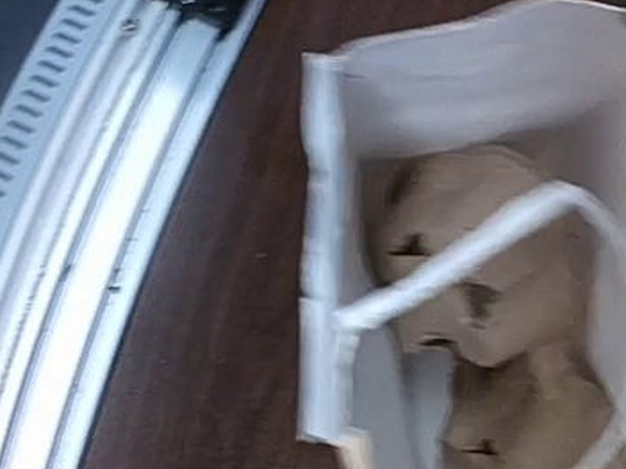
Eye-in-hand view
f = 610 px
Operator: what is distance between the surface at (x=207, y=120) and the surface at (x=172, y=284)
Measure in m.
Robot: 0.107 m
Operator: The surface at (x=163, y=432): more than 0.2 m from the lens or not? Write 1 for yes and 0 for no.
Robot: 1
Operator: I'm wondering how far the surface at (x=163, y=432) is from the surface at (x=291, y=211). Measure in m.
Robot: 0.161 m
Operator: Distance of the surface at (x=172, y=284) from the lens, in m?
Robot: 0.364 m
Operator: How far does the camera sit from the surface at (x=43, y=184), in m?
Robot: 0.351 m
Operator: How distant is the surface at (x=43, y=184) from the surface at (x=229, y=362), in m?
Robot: 0.159 m
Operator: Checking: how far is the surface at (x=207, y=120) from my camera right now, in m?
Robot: 0.382 m
